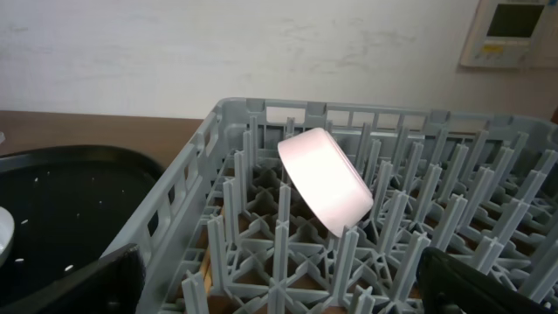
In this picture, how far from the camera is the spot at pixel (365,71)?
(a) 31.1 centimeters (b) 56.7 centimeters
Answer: b
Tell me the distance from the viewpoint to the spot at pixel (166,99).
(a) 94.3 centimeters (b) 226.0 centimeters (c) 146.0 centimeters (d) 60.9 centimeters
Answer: d
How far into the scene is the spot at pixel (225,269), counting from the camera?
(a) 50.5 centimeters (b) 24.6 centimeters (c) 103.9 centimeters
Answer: b
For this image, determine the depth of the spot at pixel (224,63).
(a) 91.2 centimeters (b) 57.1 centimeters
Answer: b
